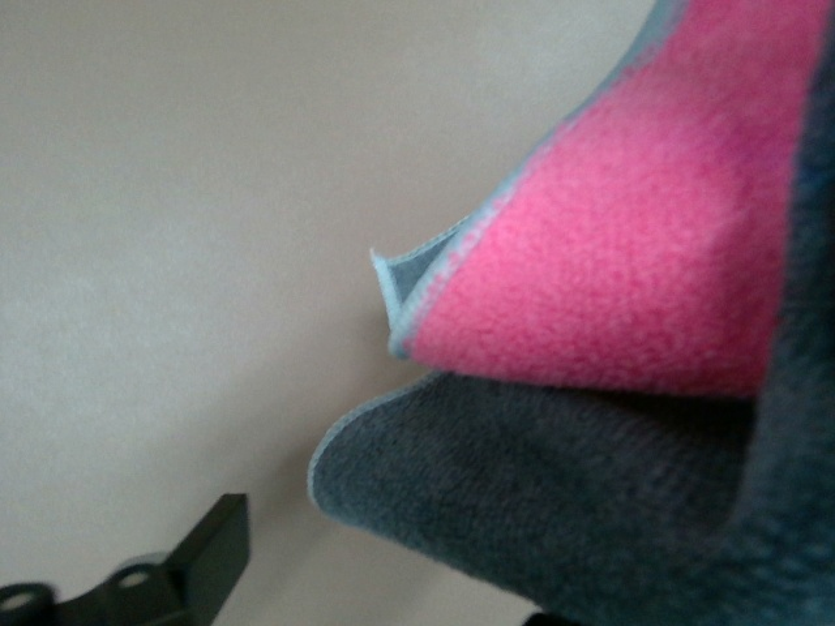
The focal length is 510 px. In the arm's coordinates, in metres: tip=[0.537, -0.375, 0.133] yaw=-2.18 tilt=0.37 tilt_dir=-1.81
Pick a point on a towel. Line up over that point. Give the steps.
Towel: pixel (613, 496)
Spot straight below the gripper: (323, 437)
Error right in the image: about 0.014 m
Error up in the image: about 0.028 m (as if seen from straight overhead; perspective puts the point's pixel below the landing spot)
Image right, in the arm's axes = (cos(yaw), sin(yaw)) = (cos(-2.18), sin(-2.18)) = (-0.572, -0.820)
Image up, in the arm's axes = (-sin(yaw), cos(yaw)) = (0.820, -0.572)
Move = error right * image right + error up * image up = 0.014 * (-0.572, -0.820) + 0.028 * (0.820, -0.572) = (0.015, -0.027) m
New position = tip + move = (0.537, -0.375) + (0.015, -0.027) = (0.552, -0.402) m
Distance to move = sqrt(0.015^2 + (-0.027)^2) = 0.031 m
Lined up to begin with (within 0.02 m)? 0.031 >= 0.02, so no
